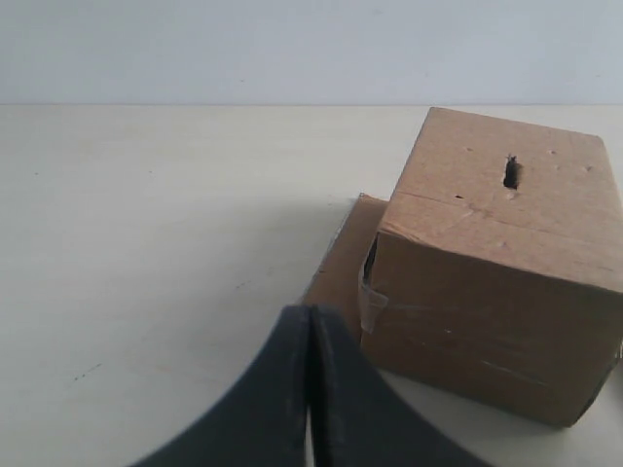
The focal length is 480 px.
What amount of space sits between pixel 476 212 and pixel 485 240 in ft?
0.086

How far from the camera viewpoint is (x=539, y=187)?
11.88 inches

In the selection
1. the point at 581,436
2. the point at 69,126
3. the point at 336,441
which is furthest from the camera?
the point at 69,126

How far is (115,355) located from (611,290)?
29.0 cm

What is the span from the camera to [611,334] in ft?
0.784

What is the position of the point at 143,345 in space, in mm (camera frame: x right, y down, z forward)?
(-112, 90, 324)

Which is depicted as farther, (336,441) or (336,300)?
(336,300)

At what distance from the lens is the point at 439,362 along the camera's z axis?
0.289 m

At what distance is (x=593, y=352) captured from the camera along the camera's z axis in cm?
24.9

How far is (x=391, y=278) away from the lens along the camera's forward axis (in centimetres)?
26.3

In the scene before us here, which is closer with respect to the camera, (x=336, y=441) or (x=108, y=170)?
(x=336, y=441)

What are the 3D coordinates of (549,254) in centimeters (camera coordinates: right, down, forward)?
(12.2, 2.2, 24.5)

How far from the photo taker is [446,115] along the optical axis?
389 mm

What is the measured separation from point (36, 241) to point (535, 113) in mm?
630

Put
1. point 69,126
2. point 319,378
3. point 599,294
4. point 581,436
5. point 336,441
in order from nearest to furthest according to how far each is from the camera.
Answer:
point 336,441 < point 319,378 < point 599,294 < point 581,436 < point 69,126

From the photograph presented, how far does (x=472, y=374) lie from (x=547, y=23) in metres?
0.531

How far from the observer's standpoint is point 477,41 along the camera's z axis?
0.640m

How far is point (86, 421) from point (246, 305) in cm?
12.4

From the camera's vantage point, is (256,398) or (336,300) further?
(336,300)

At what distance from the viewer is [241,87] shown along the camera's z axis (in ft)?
2.149

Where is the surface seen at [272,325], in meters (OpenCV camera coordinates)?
(-0.027, 0.081, 0.342)

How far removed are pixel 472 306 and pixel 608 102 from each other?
0.616 m

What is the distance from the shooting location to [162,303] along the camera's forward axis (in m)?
0.356
